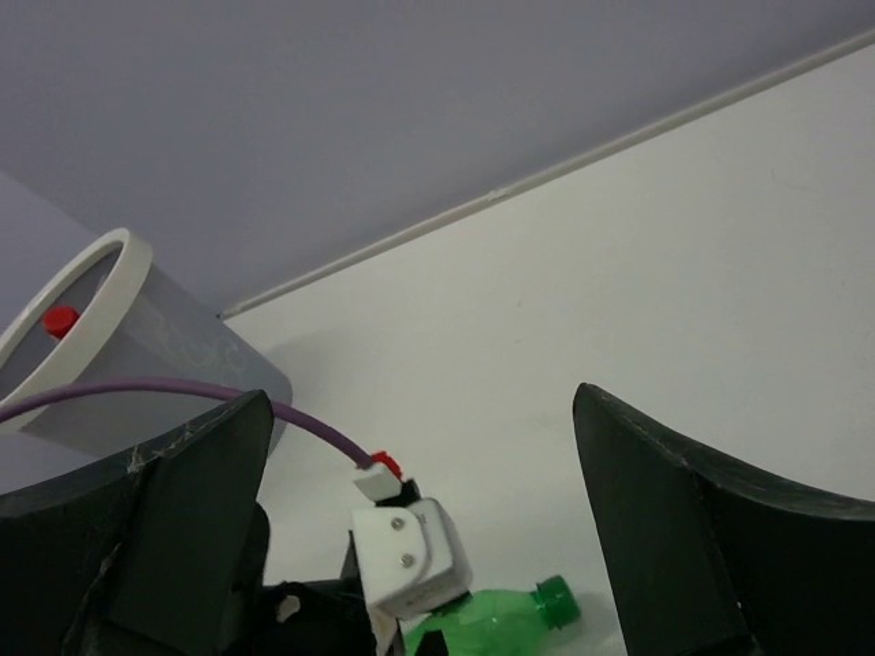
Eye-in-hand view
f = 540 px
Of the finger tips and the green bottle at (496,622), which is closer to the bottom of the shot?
the green bottle at (496,622)
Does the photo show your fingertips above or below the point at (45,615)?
above
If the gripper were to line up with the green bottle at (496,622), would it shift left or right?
right
